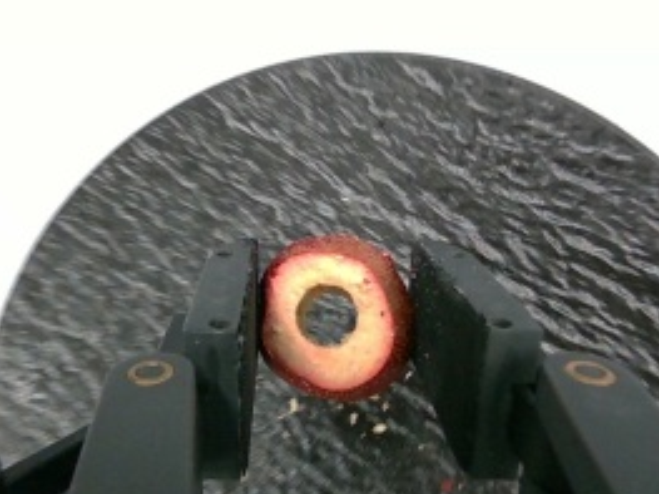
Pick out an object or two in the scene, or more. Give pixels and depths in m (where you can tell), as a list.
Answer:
- cored apple slice [334, 332]
- black plate [560, 171]: 0.143 m

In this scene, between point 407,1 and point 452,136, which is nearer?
point 452,136

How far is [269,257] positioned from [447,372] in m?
0.085

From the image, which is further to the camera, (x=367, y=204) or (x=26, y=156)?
(x=26, y=156)

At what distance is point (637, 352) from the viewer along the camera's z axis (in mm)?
134

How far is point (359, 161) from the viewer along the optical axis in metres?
0.157

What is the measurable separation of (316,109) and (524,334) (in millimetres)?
105

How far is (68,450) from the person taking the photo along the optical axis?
0.205ft

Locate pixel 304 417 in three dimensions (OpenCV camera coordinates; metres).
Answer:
(-0.007, 0.047, 0.151)

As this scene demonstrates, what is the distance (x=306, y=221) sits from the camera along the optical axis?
15.9cm

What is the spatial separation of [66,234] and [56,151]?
0.167ft

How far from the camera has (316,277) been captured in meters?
0.084

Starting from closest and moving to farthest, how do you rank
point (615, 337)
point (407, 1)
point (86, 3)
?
point (615, 337) → point (407, 1) → point (86, 3)

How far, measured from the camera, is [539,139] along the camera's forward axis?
14.5 cm

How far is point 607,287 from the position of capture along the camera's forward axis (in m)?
0.138

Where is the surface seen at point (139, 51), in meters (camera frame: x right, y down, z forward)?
(-0.071, -0.073, 0.199)

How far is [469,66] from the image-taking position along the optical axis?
0.488 feet
